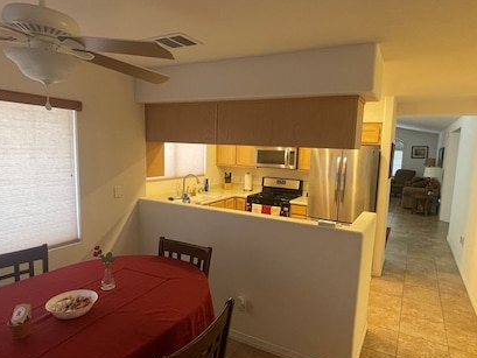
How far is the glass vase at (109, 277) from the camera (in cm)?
182.4
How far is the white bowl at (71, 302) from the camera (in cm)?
155.9
